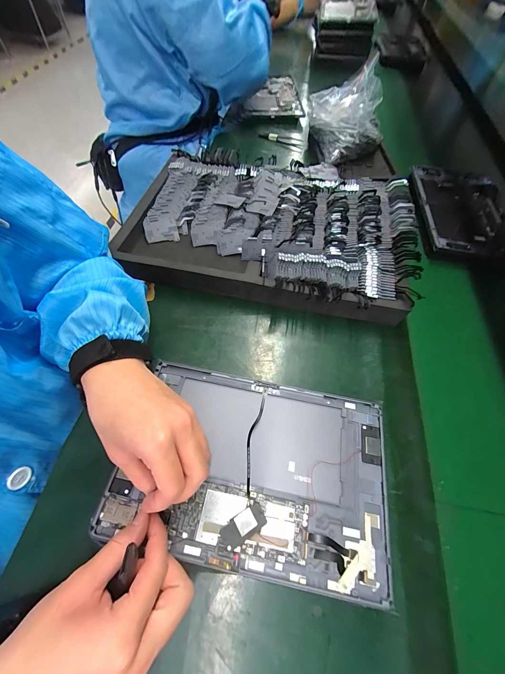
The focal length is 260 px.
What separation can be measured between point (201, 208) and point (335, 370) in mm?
330

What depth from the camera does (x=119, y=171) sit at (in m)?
0.776

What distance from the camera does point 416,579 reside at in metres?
0.238

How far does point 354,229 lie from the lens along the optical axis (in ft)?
1.363

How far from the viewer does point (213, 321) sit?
0.375 metres

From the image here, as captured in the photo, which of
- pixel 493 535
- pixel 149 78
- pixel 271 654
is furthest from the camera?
pixel 149 78

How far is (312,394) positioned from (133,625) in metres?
0.223

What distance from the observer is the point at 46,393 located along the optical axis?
25.7 centimetres

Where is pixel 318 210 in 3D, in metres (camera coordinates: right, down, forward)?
(0.110, -0.209, 0.436)

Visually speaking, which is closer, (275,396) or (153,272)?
(275,396)

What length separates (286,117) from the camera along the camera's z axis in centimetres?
68.1

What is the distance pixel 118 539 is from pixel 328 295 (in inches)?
12.72

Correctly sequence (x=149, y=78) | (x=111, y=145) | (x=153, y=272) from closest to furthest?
(x=153, y=272), (x=149, y=78), (x=111, y=145)

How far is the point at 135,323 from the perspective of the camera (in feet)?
0.845

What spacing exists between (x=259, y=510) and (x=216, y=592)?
0.077 m

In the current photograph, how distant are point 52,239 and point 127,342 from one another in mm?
123

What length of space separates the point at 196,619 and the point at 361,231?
49.2cm

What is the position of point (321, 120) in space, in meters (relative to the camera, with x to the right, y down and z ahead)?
(0.153, -0.480, 0.585)

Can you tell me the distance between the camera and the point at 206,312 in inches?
15.17

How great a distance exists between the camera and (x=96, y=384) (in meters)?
0.214

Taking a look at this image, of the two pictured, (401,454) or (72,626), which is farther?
(401,454)

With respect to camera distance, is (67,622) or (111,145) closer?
(67,622)

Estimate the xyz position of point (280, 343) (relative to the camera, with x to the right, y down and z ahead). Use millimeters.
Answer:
(38, 9, 358)
